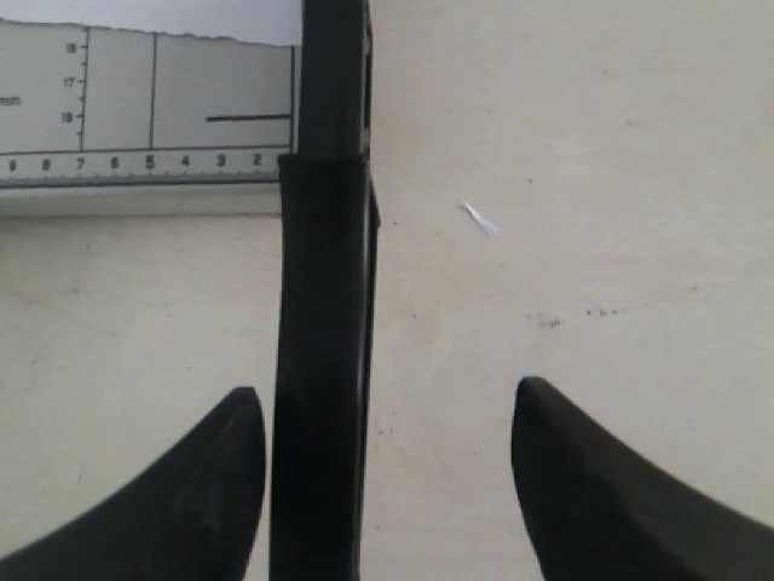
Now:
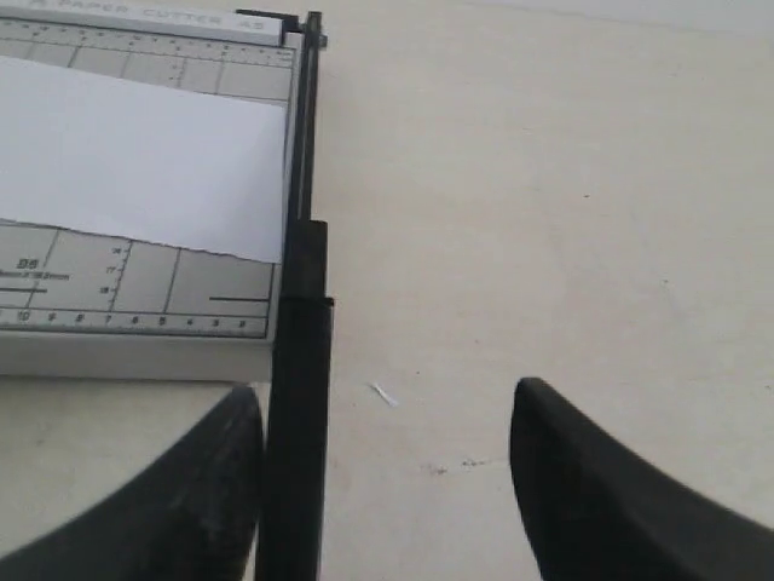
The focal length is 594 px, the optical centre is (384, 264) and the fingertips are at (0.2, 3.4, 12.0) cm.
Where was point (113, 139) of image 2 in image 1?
out of view
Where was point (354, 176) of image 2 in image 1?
out of view
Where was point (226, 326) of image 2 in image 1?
[236, 164]
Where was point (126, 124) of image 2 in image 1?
out of view
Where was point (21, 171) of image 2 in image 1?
out of view
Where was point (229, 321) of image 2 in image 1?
[238, 156]
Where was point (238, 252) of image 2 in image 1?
[238, 34]
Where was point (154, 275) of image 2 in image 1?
[128, 86]
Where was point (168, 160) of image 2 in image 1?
out of view
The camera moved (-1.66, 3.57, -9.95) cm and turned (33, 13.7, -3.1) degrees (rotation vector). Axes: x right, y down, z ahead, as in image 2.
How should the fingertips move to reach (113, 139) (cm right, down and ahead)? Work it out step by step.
In image 1: out of view, so can't triangulate
Depth by eye: about 30.0 cm
Right of the camera = (x - centre x) * depth / focal length = (113 - 384) * 30.0 / 594 = -13.7 cm
Down from the camera = (y - centre y) * depth / focal length = (139 - 264) * 30.0 / 594 = -6.3 cm
From the fingertips = (right, down, depth) - fingertips = (-13.7, -6.3, 30.0) - (0.2, 3.4, 12.0) = (-13.9, -9.7, 18.0) cm
Between the fingers? no
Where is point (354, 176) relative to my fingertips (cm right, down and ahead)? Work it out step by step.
In image 1: out of view, so can't triangulate
Depth by eye: about 36.7 cm
Right of the camera = (x - centre x) * depth / focal length = (354 - 384) * 36.7 / 594 = -1.9 cm
Down from the camera = (y - centre y) * depth / focal length = (176 - 264) * 36.7 / 594 = -5.4 cm
From the fingertips = (right, down, depth) - fingertips = (-1.9, -5.4, 36.7) - (0.2, 3.4, 12.0) = (-2.1, -8.8, 24.7) cm
Between the fingers? no
